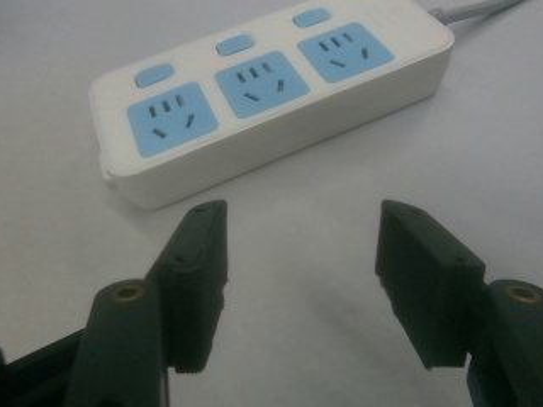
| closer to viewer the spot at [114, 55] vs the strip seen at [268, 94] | the strip seen at [268, 94] |
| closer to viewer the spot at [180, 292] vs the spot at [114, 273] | the spot at [180, 292] |
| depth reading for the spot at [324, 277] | 14.6 centimetres |
